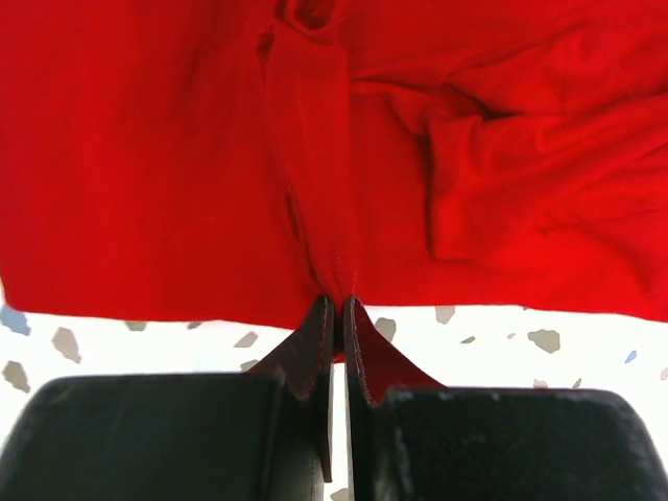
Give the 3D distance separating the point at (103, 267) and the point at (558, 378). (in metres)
0.266m

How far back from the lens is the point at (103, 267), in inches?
7.5in

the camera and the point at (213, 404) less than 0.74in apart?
no

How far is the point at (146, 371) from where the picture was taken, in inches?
8.5in

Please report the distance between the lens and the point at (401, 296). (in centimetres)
21.6cm

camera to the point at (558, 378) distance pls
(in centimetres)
25.5cm

